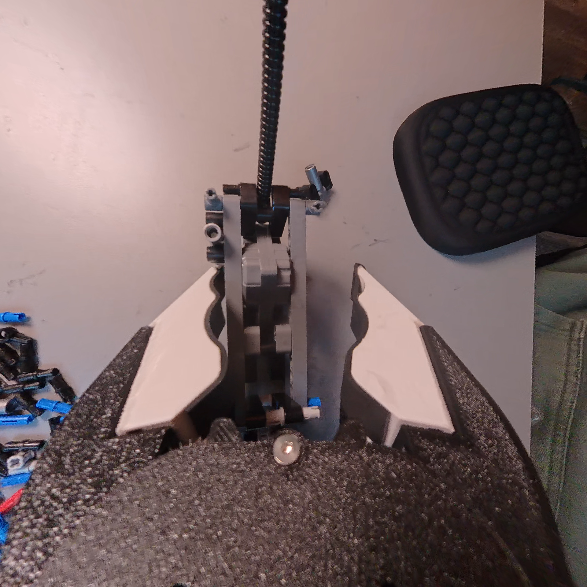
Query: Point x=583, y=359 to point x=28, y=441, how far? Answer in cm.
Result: 37
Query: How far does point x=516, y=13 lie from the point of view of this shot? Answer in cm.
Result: 24
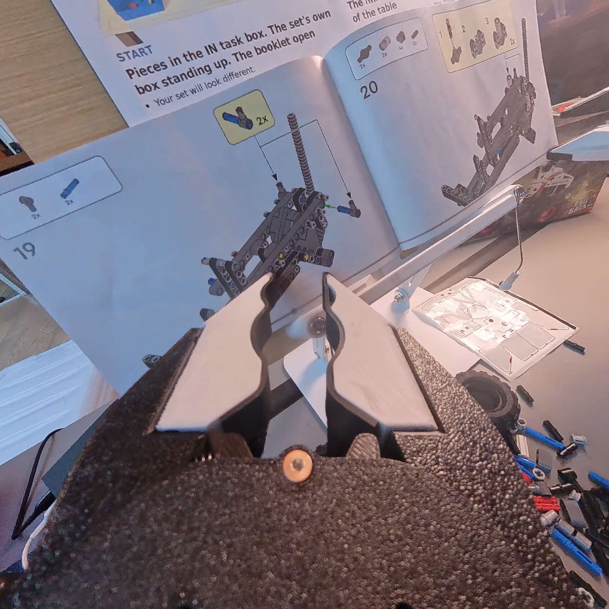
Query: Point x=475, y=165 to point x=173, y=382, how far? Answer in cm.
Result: 23
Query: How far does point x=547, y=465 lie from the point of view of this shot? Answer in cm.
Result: 20
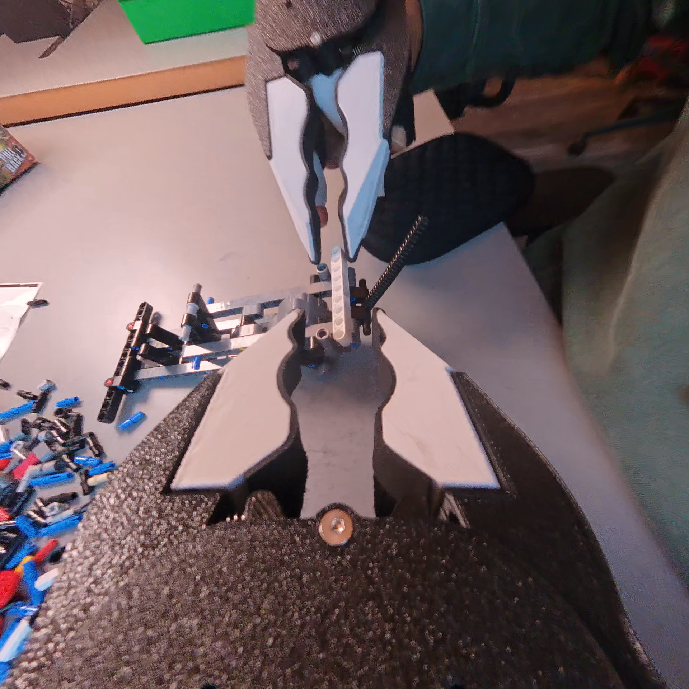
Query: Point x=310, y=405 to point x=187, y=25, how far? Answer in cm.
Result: 68
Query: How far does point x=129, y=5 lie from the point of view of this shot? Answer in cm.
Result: 45
